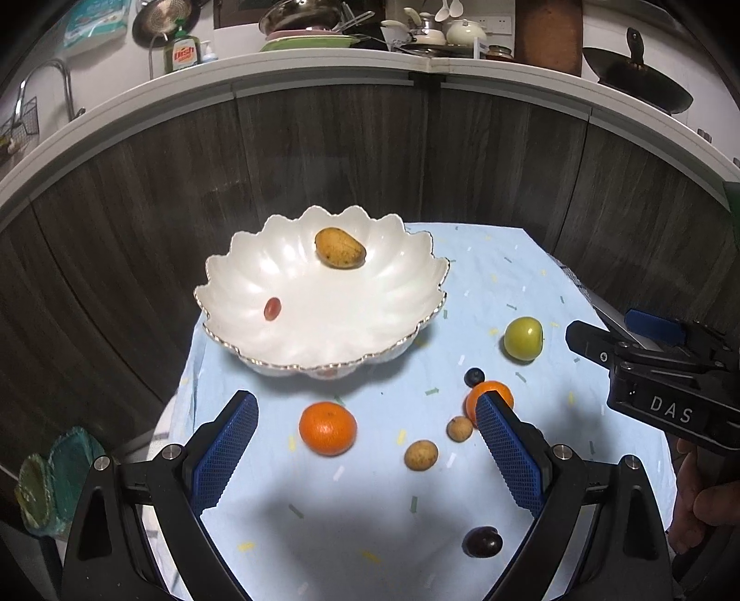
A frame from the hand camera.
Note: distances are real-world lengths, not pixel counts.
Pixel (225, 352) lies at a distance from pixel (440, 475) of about 256 millimetres.
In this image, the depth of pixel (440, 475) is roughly 205 millimetres.
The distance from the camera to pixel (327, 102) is 420 millimetres.
